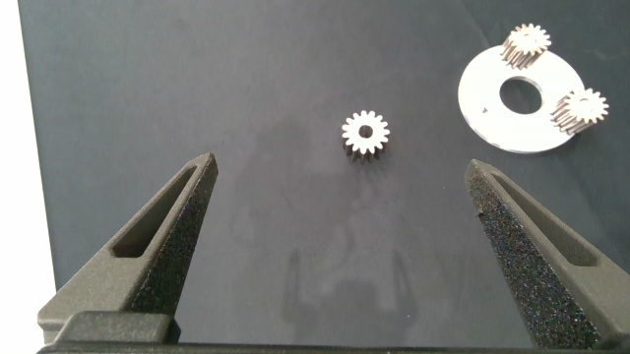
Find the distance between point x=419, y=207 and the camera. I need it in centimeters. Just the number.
34.7
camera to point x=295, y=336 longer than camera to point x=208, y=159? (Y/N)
Y.
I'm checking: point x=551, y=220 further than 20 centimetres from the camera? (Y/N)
N.
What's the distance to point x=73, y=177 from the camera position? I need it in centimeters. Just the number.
38.3
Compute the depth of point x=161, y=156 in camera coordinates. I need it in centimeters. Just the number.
38.3
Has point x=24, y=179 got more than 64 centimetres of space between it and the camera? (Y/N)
N.
